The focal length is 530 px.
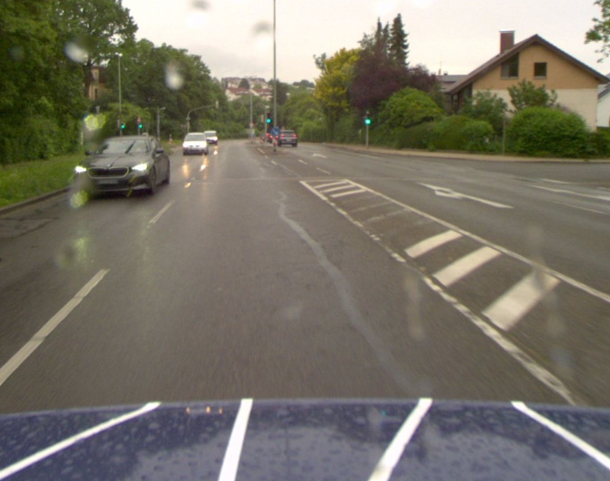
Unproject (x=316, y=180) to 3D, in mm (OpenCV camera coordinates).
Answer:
(291, -1859, 16104)

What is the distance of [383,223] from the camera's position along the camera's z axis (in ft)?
29.6

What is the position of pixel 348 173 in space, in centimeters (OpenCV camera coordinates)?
(144, -243, 1882)

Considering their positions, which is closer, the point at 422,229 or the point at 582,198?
the point at 422,229

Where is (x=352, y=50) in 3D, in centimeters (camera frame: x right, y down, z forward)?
(532, -2138, 5778)

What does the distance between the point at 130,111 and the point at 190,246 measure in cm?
6364

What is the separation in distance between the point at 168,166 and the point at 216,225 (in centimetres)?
733

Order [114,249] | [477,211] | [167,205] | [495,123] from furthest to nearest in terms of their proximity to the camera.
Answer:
[495,123] → [167,205] → [477,211] → [114,249]

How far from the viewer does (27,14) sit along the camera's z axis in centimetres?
1361

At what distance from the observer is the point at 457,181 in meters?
16.9

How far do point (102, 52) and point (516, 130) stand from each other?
5461 cm

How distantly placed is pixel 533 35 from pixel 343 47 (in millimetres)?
20226

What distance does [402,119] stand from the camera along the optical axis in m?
38.9

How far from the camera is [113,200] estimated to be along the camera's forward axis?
39.9 feet

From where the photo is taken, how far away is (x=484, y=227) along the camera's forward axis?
29.1ft

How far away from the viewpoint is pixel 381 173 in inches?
763

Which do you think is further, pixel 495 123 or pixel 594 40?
pixel 495 123

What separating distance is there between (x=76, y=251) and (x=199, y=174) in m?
12.2

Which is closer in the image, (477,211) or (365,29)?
(477,211)

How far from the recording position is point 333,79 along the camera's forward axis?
58472mm

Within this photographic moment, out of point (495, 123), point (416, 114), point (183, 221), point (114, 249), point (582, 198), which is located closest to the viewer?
point (114, 249)

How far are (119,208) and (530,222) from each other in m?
8.02

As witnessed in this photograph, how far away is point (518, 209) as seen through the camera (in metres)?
11.0
